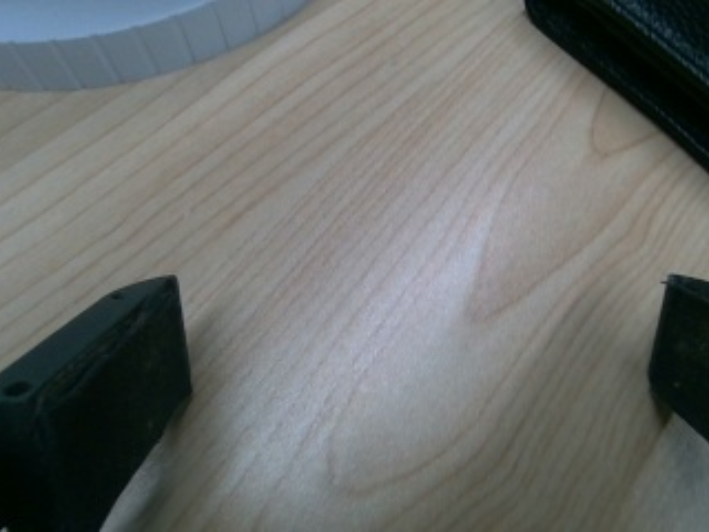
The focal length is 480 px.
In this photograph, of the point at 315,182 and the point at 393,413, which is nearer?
the point at 393,413

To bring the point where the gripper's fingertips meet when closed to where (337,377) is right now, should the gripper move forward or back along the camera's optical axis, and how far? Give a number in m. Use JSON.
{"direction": "back", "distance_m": 0.017}

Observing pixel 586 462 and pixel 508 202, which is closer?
pixel 586 462

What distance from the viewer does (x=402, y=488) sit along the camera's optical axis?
3.40 inches

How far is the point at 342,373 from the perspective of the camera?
0.096 meters

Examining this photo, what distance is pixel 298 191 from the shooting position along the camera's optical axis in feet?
0.380

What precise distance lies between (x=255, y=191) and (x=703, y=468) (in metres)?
0.108

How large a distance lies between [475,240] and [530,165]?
0.087ft

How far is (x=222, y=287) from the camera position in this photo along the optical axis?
4.14 inches

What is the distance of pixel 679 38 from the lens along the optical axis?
0.111 metres

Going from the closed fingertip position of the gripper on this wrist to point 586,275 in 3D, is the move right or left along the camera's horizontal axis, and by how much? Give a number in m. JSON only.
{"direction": "right", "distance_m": 0.038}

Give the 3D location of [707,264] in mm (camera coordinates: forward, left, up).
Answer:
(104, -79, 0)

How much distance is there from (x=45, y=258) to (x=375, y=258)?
0.074m

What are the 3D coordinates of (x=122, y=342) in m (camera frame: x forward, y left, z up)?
(0.067, 0.032, -0.011)

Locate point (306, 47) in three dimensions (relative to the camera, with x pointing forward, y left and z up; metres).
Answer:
(0.138, 0.014, 0.062)

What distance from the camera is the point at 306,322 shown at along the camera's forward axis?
0.101m

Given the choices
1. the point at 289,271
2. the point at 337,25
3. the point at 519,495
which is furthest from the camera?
the point at 337,25

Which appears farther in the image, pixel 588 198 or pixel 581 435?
pixel 588 198

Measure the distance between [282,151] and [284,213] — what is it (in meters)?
0.018

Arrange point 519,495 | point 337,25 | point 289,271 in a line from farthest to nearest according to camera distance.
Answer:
point 337,25, point 289,271, point 519,495

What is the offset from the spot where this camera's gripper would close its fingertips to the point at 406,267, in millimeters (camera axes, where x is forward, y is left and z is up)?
(-7, 1, 7)

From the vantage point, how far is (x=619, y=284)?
4.06 inches

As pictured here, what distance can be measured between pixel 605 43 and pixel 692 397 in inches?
3.81

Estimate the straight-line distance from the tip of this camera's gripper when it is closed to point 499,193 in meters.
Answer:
0.033

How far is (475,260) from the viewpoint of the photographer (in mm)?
106

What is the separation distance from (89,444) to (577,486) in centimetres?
8.0

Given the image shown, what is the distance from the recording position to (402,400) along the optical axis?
9.3 cm
